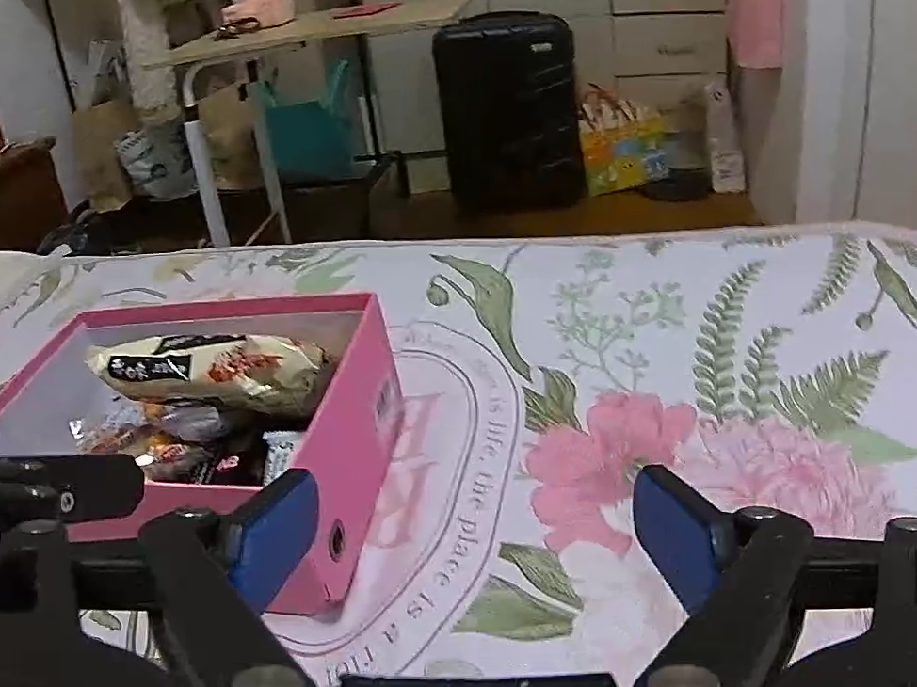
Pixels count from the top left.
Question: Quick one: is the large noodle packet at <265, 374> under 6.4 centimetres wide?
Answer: yep

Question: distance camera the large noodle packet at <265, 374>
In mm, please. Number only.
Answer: 426

